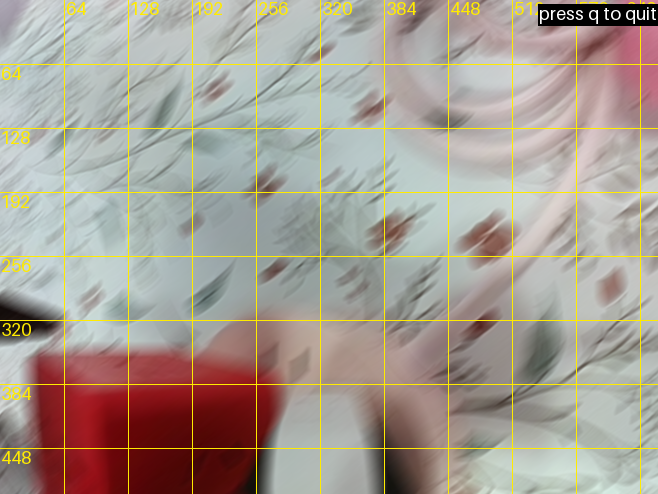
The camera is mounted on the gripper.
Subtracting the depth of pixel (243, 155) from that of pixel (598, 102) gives -6.0 cm.
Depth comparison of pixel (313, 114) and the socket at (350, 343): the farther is pixel (313, 114).
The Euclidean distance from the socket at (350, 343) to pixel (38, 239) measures 25.5 cm.
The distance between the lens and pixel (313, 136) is 15.9 cm.
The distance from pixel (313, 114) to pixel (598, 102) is 11.3 cm.
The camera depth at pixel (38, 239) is 23.6 cm.
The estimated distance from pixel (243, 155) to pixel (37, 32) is 34.5 cm.
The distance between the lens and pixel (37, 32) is 29.4 cm.
